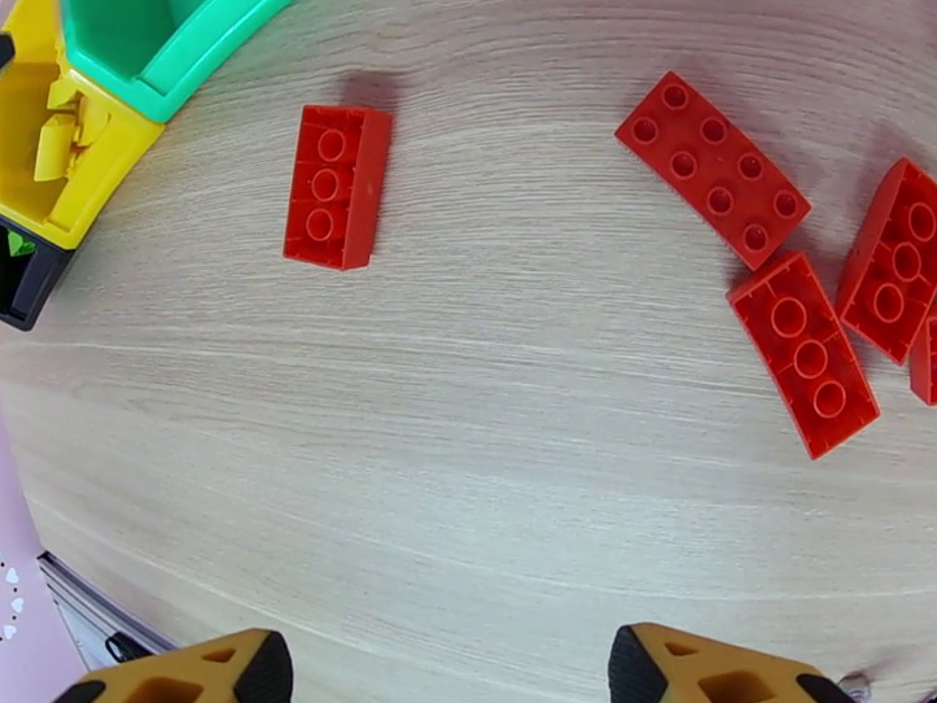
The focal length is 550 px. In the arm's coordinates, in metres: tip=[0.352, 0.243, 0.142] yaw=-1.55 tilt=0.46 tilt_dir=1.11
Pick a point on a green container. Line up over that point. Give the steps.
Green container: pixel (149, 40)
Where the gripper would land: (586, 429)
Offset right in the image ~ -0.210 m
Offset up in the image ~ 0.192 m
Image right, in the arm's axes = (cos(yaw), sin(yaw)) = (cos(-1.55), sin(-1.55)) = (0.021, -1.000)
Image up, in the arm's axes = (-sin(yaw), cos(yaw)) = (1.000, 0.021)
Move = offset right * image right + offset up * image up = -0.210 * (0.021, -1.000) + 0.192 * (1.000, 0.021) = (0.188, 0.214) m
Goal = tip + move = (0.352, 0.243) + (0.188, 0.214) = (0.540, 0.457) m
Length of the move = sqrt(0.188**2 + 0.214**2) = 0.285 m
Lined up to begin with (within 0.02 m)? 0.285 >= 0.02, so no
